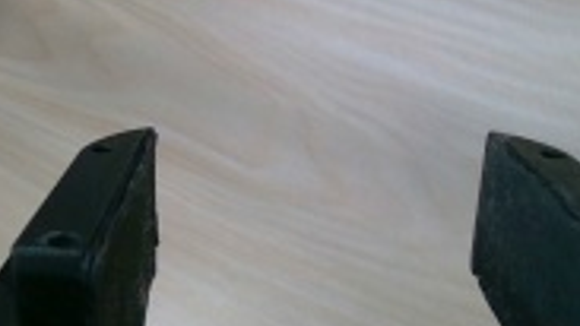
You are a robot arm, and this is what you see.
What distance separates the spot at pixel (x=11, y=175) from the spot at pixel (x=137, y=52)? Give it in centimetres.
Around 7.2 centimetres, point to point.
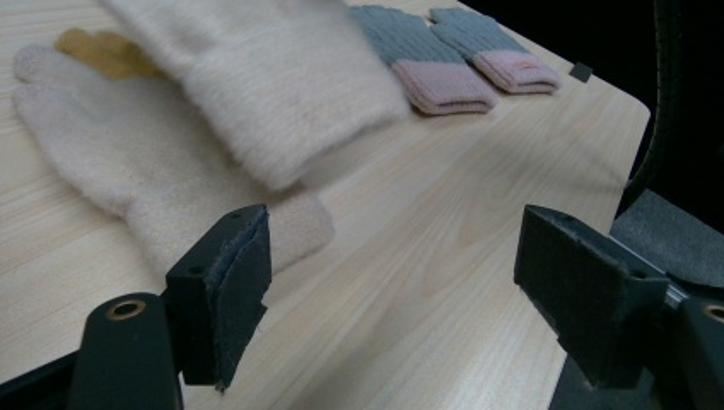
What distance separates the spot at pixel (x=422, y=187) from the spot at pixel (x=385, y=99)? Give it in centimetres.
Around 6.4 centimetres, point to point.
